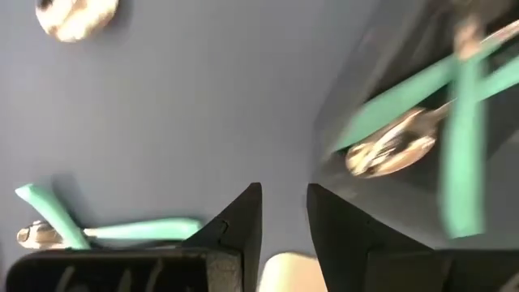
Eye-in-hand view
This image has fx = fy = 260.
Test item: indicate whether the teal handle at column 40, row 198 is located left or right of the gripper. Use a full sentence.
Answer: With the gripper as reference, the teal handle at column 40, row 198 sits to the left.
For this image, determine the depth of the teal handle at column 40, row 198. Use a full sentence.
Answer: The z-distance from the camera to the teal handle at column 40, row 198 is 24.4 cm.
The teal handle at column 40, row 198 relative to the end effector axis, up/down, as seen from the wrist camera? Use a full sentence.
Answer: In the gripper's frame, the teal handle at column 40, row 198 sits relative to its pointing line, up or down, at 7.2 cm down.
